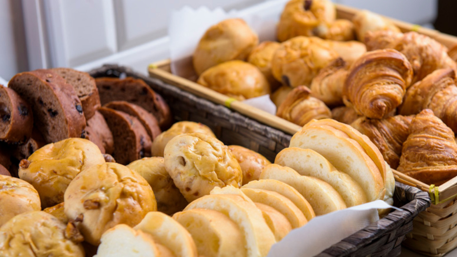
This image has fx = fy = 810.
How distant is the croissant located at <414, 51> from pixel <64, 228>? ~40.2 cm
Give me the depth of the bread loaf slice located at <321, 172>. ~64.0 cm
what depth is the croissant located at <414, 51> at ~81.6 cm
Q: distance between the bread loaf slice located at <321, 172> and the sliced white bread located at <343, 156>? ~2.2 cm
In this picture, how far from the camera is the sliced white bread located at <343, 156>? ~64.4 cm
